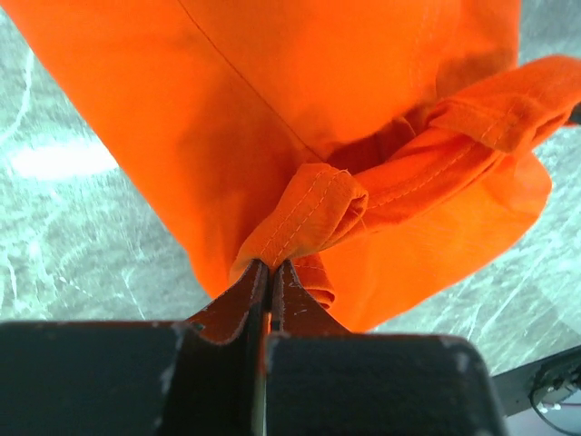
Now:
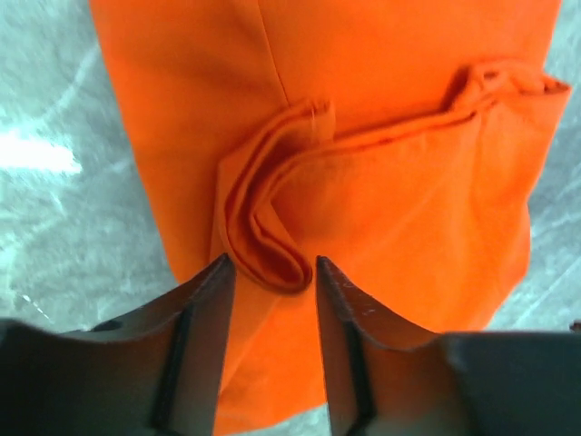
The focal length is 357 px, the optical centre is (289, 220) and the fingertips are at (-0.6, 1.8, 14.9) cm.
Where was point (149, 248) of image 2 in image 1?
[147, 218]
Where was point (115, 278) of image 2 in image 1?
[128, 250]
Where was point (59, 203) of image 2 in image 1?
[57, 195]
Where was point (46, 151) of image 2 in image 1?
[29, 153]
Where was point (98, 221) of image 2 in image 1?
[94, 203]
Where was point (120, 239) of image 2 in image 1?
[119, 215]
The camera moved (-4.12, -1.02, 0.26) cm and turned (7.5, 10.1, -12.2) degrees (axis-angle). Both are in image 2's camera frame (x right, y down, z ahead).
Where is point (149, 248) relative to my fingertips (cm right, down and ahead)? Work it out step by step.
Match in image 1: (147, 218)
Lens distortion: small
Corrected for the turn = (147, 218) rotated by (-7.5, -10.1, 12.2) degrees = (67, 227)
Shift in x = 67 - 149 = -82 px
Pixels from centre = 67 - 289 = -222 px
Depth = (focal length * move right - pixels from centre * move ahead) / shift = (357 * (-4.12) - (-222) * 0.26) / (-82) = (-1470.84 - (-57.72)) / (-82) = -1413.12 / (-82) = 17.2 cm
Right of the camera = (x - centre x) * depth / focal length = (149 - 289) * 17.2 / 357 = -6.7 cm
Down from the camera = (y - centre y) * depth / focal length = (248 - 220) * 17.2 / 357 = 1.3 cm
From the fingertips = (right, down, depth) - fingertips = (-6.7, 1.3, 17.2) - (-0.6, 1.8, 14.9) = (-6.1, -0.5, 2.3) cm
Between the fingers? no
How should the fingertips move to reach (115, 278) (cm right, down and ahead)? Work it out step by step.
Match in image 1: (128, 250)
Lens distortion: small
Corrected for the turn = (128, 250) rotated by (-7.5, -10.1, 12.2) degrees = (34, 257)
Shift in x = 34 - 115 = -81 px
Pixels from centre = 34 - 289 = -255 px
Depth = (focal length * move right - pixels from centre * move ahead) / shift = (357 * (-4.12) - (-255) * 0.26) / (-81) = (-1470.84 - (-66.3)) / (-81) = -1404.54 / (-81) = 17.3 cm
Right of the camera = (x - centre x) * depth / focal length = (115 - 289) * 17.3 / 357 = -8.4 cm
Down from the camera = (y - centre y) * depth / focal length = (278 - 220) * 17.3 / 357 = 2.8 cm
From the fingertips = (right, down, depth) - fingertips = (-8.4, 2.8, 17.3) - (-0.6, 1.8, 14.9) = (-7.8, 1.0, 2.4) cm
Between the fingers? no
